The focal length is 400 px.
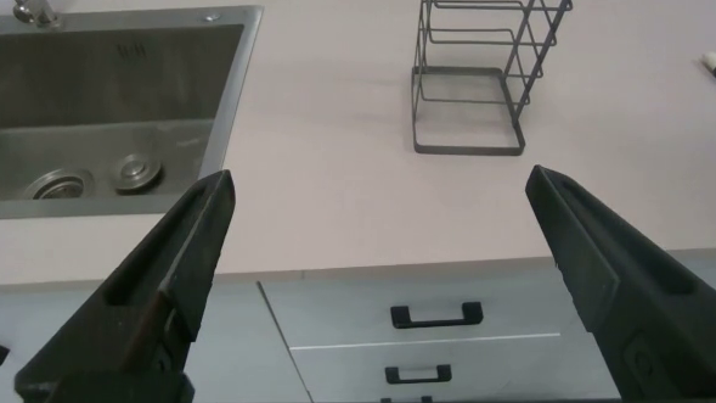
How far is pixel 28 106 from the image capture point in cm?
65.4

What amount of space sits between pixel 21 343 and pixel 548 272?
55.8 cm

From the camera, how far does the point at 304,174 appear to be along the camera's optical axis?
380 millimetres

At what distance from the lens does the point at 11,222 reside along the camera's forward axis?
347mm

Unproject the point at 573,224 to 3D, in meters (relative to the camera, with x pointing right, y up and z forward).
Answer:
(0.056, -0.006, 0.103)

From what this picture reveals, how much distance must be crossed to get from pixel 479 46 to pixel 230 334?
0.484 m

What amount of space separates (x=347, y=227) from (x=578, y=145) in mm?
262

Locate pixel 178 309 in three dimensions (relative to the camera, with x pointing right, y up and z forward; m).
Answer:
(-0.039, -0.024, 0.086)

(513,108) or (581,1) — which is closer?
(513,108)

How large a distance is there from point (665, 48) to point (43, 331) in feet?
2.779

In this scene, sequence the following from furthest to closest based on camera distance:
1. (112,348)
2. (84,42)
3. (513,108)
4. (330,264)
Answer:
(84,42), (513,108), (330,264), (112,348)

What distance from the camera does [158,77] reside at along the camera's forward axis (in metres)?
0.633

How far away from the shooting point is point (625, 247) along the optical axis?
0.093 metres

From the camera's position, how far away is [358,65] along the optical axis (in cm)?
50.3

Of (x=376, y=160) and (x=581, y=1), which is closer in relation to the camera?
(x=376, y=160)

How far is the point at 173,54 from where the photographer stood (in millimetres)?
610

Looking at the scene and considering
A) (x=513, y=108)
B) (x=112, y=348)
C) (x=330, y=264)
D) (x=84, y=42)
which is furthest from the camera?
(x=84, y=42)

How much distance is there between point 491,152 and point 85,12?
2.189 ft

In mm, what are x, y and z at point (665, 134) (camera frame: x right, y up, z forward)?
(332, 72, 426)

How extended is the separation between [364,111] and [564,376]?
0.603 meters

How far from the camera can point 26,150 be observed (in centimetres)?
64.9

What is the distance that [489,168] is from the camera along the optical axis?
38.8 cm
